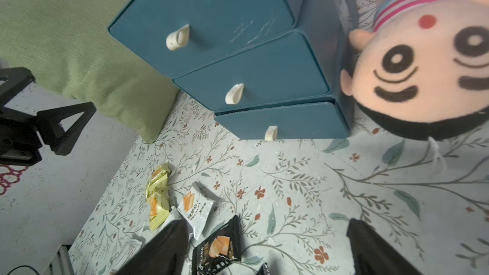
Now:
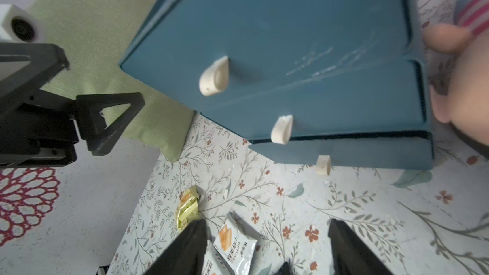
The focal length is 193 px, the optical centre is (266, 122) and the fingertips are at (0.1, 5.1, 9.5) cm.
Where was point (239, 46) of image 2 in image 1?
[195, 16]
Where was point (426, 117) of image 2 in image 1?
[329, 86]
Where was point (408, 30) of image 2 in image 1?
[289, 9]
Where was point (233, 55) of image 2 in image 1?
[192, 23]
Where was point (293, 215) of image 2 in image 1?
[247, 180]
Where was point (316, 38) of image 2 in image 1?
[242, 13]
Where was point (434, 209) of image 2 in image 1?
[347, 166]
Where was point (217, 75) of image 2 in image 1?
[179, 35]
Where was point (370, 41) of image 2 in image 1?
[272, 16]
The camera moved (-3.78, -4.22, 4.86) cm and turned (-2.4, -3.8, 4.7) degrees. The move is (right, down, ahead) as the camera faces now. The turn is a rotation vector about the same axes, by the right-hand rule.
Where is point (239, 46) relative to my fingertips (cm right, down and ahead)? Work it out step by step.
In image 1: (195, 16)
Lens distortion: small
Corrected for the turn = (195, 16) rotated by (2.4, 3.8, -4.7) degrees = (199, 14)
Shift in x = 199 - 239 = -40 px
Pixels from centre = 199 - 266 = -67 px
Depth = (focal length * move right - pixels from centre * move ahead) / shift = (193 * (-3.78) - (-67) * 4.86) / (-40) = (-729.54 - (-325.62)) / (-40) = -403.92 / (-40) = 10.1 cm
Right of the camera ~ -1.4 cm
Down from the camera ~ -3.7 cm
Offset = (right, down, depth) - fingertips = (-1.4, -3.7, 10.1) - (0.1, 5.1, 9.5) = (-1.5, -8.8, 0.6) cm
Between the fingers? no
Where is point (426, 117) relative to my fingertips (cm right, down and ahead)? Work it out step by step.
In image 1: (329, 86)
Lens distortion: small
Corrected for the turn = (329, 86) rotated by (2.4, 3.8, -4.7) degrees = (341, 71)
Shift in x = 341 - 426 = -85 px
Pixels from centre = 341 - 266 = 75 px
Depth = (focal length * move right - pixels from centre * move ahead) / shift = (193 * (-3.78) - 75 * 4.86) / (-85) = (-729.54 - 364.5) / (-85) = -1094.04 / (-85) = 12.9 cm
Right of the camera = (x - centre x) * depth / focal length = (426 - 266) * 12.9 / 193 = 10.7 cm
Down from the camera = (y - centre y) * depth / focal length = (117 - 122) * 12.9 / 193 = -0.3 cm
Offset = (right, down, depth) - fingertips = (10.7, -0.3, 12.9) - (0.1, 5.1, 9.5) = (10.6, -5.4, 3.4) cm
Between the fingers? no
